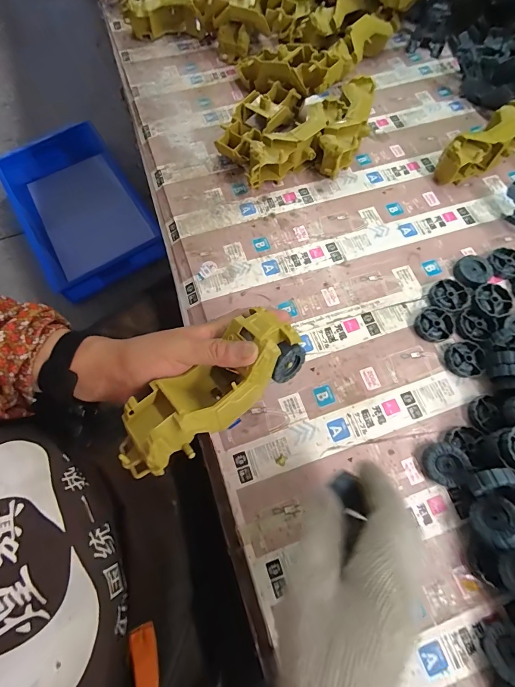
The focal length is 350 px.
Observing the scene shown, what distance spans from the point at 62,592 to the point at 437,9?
945 mm

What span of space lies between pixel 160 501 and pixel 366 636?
0.24 metres

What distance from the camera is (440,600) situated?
361 mm

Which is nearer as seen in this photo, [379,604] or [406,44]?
[379,604]

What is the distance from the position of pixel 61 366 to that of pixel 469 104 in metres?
0.70

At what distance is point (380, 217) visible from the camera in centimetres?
46.1

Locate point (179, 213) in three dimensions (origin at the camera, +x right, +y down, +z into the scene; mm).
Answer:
(-109, -185, 449)

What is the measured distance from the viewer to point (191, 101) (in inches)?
20.40

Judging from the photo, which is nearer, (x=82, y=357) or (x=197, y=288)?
(x=82, y=357)

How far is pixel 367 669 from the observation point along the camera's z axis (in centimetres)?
22.3

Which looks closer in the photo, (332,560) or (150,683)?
(332,560)

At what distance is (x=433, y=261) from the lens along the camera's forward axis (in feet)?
1.46

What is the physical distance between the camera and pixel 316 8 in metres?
0.52

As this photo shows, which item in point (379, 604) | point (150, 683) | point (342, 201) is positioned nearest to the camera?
point (379, 604)

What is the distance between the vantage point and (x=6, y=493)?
252 millimetres

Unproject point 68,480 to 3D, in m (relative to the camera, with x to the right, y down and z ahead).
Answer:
(-0.172, 0.119, 0.319)

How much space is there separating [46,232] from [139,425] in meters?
1.33

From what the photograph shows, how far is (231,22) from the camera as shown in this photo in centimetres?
50.6

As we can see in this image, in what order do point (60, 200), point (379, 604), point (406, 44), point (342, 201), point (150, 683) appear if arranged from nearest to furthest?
point (379, 604) → point (150, 683) → point (342, 201) → point (406, 44) → point (60, 200)

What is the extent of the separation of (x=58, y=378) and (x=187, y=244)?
0.739ft

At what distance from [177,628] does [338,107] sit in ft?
2.16

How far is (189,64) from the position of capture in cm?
54.3

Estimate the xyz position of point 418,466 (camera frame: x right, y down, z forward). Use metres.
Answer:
(0.160, 0.117, 0.388)
